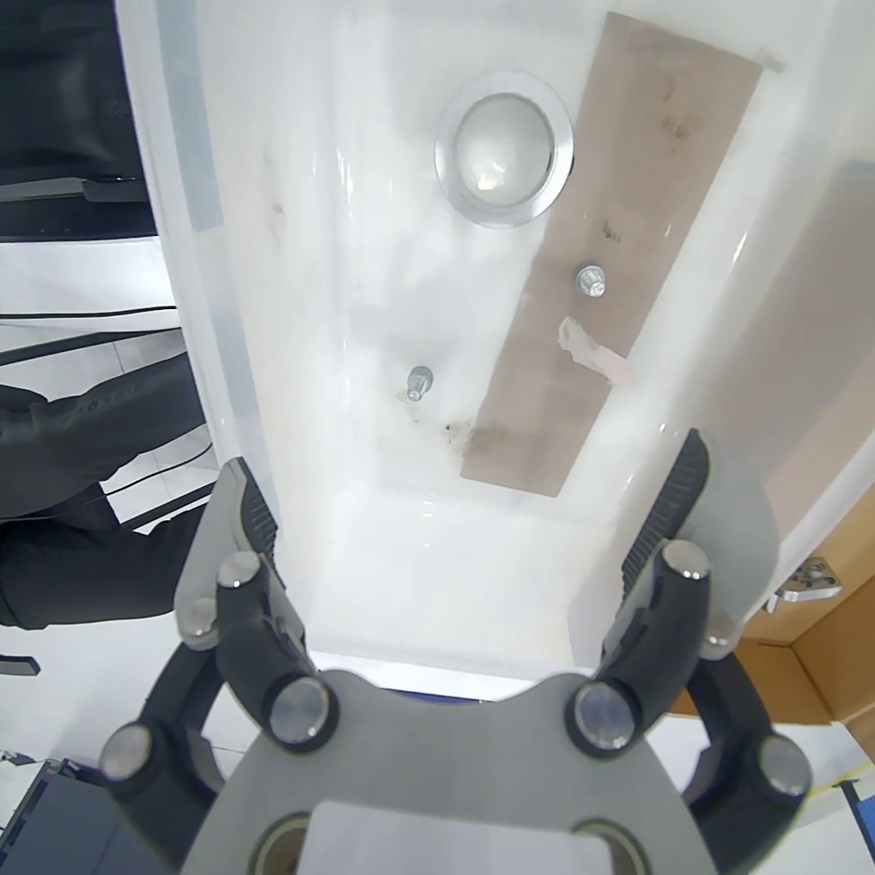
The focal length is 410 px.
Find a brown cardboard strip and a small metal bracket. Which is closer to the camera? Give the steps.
Brown cardboard strip: pixel (658, 156), depth ~ 15.7 cm
Small metal bracket: pixel (808, 578), depth ~ 26.6 cm
Comparison: 15.7 < 26.6
Closer: brown cardboard strip
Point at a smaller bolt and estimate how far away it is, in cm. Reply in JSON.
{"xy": [417, 378], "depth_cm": 21.6}
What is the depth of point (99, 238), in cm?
51.5
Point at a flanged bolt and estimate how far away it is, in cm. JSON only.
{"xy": [590, 278], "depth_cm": 17.8}
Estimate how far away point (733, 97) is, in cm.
14.4
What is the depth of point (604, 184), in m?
0.163
